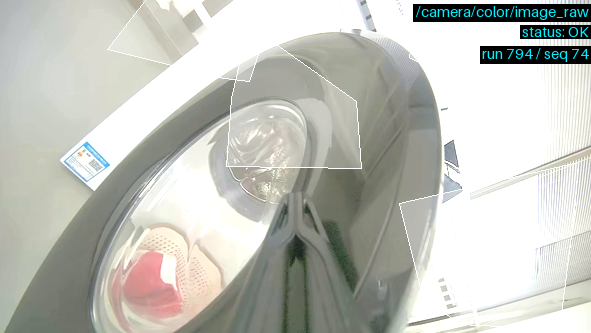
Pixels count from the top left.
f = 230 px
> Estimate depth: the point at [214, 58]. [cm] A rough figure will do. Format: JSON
{"estimate_cm": 39}
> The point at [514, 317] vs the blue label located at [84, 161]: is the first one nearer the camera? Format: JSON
{"estimate": false}
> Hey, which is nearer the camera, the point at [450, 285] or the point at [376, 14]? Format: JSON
{"estimate": "point at [376, 14]"}
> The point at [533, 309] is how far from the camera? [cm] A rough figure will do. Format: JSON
{"estimate_cm": 233}
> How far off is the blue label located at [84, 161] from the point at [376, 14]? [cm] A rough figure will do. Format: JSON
{"estimate_cm": 69}
